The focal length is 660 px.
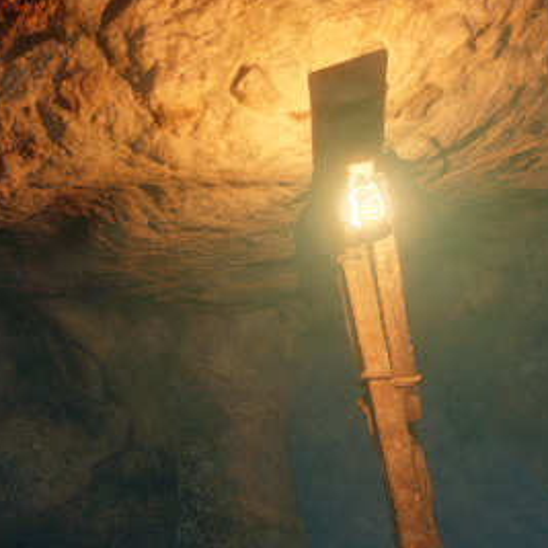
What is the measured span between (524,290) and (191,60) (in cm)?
714

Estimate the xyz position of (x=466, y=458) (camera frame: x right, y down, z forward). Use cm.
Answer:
(508, 501, 1796)

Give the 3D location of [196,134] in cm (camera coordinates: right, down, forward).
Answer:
(-58, -99, 474)

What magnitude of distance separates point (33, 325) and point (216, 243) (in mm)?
3359

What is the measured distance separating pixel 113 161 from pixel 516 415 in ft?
30.5

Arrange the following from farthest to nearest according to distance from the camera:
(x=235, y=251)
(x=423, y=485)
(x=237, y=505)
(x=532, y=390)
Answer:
(x=532, y=390) → (x=237, y=505) → (x=235, y=251) → (x=423, y=485)

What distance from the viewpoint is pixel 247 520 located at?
8.42 m

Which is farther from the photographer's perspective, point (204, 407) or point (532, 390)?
point (532, 390)

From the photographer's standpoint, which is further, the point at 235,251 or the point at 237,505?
the point at 237,505

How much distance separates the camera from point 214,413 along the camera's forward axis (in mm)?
9078

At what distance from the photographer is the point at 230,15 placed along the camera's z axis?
13.4ft

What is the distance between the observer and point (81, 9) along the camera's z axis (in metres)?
3.87

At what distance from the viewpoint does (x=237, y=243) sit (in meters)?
6.80

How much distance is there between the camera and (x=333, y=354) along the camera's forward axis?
480 inches

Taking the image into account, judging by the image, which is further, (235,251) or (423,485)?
(235,251)

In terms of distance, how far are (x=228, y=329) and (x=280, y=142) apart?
4388 mm

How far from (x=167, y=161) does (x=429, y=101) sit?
2063 millimetres

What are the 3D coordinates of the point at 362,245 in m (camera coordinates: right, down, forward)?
(0.70, -0.22, 5.54)

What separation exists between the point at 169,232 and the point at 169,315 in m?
3.34

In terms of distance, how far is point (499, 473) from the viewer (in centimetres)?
1790

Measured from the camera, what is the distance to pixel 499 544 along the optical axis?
670 inches

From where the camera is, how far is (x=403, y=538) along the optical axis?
15.4ft

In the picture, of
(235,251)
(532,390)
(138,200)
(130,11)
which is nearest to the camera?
(130,11)
